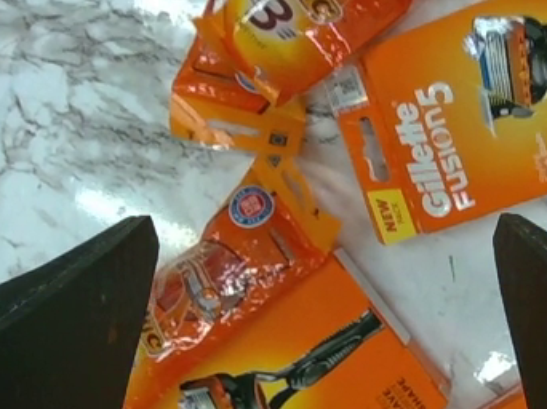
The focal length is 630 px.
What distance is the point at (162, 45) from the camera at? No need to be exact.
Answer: 376 mm
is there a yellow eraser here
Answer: No
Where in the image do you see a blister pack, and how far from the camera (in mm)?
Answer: (224, 272), 336 mm
